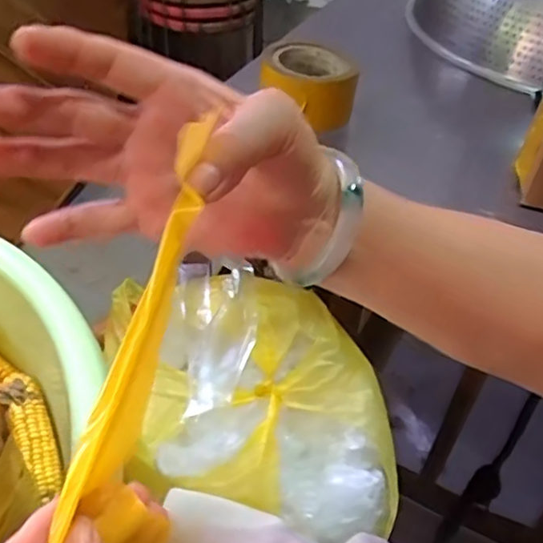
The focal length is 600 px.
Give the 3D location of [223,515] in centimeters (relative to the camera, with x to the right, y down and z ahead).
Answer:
(-4.0, 20.6, 51.4)

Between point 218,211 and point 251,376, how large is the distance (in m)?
0.399

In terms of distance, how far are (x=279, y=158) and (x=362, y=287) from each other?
0.310ft

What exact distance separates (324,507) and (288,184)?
1.275 feet

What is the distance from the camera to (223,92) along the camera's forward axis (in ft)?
0.864

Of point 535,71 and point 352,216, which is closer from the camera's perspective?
point 352,216

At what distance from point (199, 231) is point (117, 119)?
6.4 cm

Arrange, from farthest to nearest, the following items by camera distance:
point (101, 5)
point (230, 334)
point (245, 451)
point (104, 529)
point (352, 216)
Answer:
point (101, 5) → point (230, 334) → point (245, 451) → point (352, 216) → point (104, 529)

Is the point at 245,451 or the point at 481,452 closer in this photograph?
the point at 245,451

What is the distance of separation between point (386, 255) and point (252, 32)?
1429mm

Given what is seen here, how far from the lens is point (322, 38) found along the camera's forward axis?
5.199 feet

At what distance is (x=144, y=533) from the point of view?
232mm

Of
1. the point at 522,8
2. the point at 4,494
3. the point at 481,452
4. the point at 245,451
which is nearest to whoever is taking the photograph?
the point at 4,494

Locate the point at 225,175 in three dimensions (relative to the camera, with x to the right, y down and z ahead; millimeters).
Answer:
(-18, -38, 238)

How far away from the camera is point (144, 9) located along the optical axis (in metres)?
1.422

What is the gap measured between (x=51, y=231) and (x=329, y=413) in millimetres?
407

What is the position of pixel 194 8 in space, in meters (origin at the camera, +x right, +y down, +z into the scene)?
(-0.176, -0.600, 1.364)

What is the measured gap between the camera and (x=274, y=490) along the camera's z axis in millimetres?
557

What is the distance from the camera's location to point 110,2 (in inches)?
56.45

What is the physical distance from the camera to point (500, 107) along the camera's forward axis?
0.808m

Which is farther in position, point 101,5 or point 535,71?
point 101,5

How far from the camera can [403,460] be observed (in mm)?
1076

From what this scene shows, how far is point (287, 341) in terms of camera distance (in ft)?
2.136
